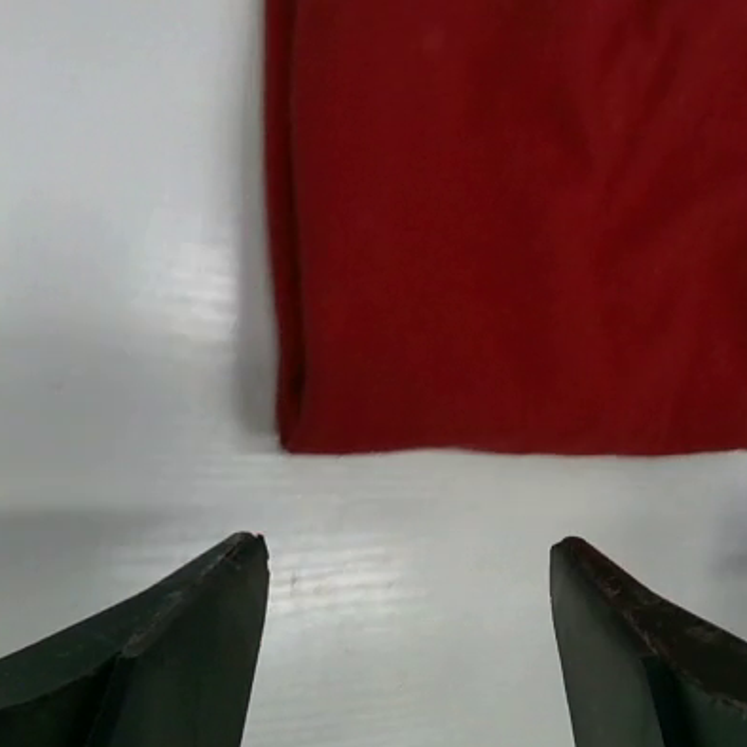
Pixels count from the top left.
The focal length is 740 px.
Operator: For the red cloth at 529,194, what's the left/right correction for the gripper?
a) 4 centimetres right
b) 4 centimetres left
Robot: a) 4 centimetres right
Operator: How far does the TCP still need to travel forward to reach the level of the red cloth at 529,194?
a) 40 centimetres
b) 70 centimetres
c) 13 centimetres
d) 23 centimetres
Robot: c) 13 centimetres
